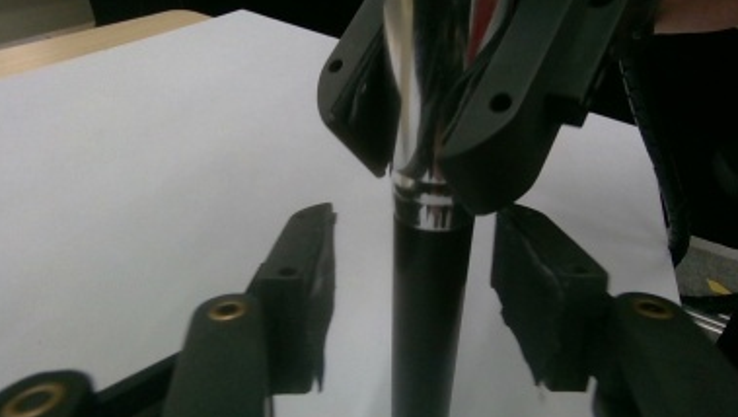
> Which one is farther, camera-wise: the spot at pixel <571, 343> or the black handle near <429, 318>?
The black handle near <429, 318>
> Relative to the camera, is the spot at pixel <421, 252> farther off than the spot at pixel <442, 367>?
No
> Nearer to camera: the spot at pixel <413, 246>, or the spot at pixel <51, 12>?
The spot at pixel <413, 246>
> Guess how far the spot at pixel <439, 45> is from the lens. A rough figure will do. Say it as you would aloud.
Seven centimetres
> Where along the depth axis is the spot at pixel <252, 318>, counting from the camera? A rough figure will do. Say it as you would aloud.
Seven centimetres
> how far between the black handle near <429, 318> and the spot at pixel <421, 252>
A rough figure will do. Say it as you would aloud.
Two centimetres
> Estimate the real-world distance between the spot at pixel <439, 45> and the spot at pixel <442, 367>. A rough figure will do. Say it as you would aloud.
Eight centimetres
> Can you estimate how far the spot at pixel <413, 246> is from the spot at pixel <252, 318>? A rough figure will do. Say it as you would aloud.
Four centimetres
